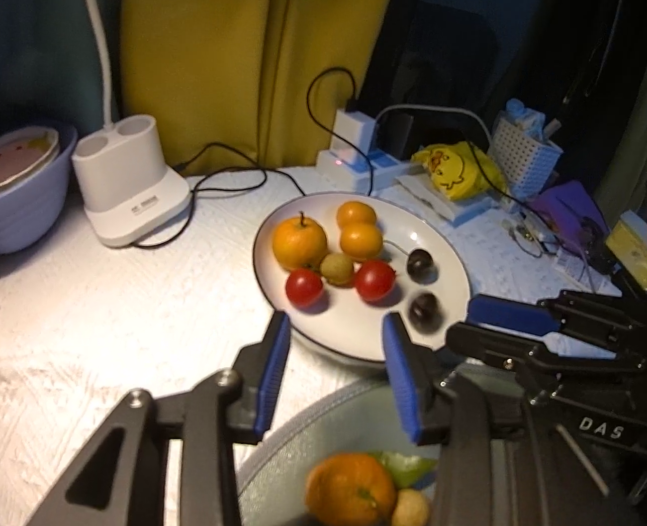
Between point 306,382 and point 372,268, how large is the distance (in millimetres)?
93

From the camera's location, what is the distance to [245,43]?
217 millimetres

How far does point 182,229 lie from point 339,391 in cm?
19.0

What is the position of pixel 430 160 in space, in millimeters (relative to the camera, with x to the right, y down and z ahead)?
(134, -127, 349)

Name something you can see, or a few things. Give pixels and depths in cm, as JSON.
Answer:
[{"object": "tangerine", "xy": [351, 489], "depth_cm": 10.9}]

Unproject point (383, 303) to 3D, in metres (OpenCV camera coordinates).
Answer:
(0.047, 0.032, 0.236)

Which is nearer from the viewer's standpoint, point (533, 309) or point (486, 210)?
point (533, 309)

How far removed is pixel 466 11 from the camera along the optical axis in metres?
0.345

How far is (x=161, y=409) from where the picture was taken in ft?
0.229

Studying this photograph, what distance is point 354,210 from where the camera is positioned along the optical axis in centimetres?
26.4

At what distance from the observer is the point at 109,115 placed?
0.667 feet

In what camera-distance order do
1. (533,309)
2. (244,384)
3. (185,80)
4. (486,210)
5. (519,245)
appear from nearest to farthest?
(244,384), (533,309), (185,80), (519,245), (486,210)

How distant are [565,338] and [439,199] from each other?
223mm

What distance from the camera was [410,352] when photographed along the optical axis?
3.60 inches

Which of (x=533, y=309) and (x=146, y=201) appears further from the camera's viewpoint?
(x=146, y=201)

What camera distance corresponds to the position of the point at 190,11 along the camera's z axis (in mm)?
175

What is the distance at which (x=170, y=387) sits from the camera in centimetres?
15.9

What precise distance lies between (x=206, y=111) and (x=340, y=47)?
0.509 ft
